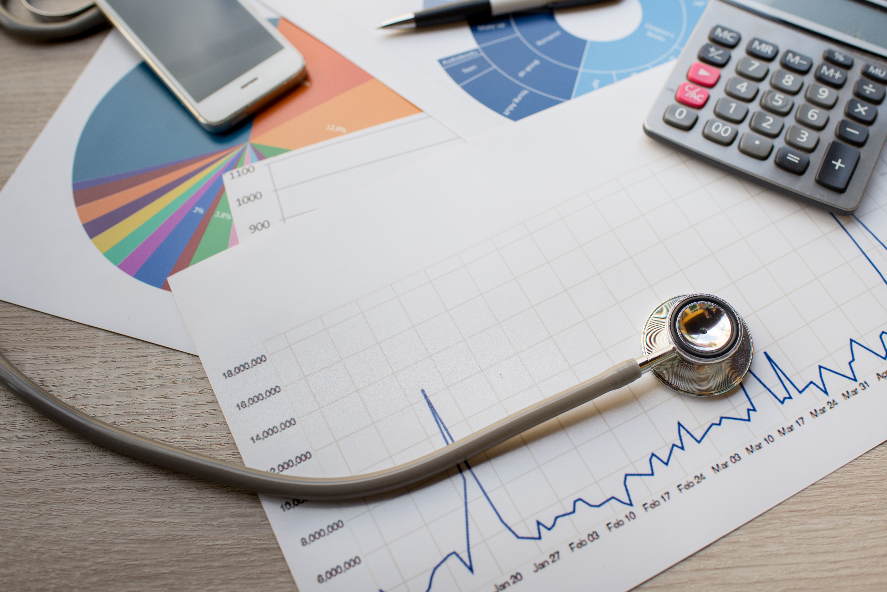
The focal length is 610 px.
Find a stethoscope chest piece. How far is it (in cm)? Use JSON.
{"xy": [699, 345], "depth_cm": 24.3}
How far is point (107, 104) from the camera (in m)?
0.32
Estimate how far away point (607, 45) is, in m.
0.33
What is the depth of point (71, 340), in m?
0.27
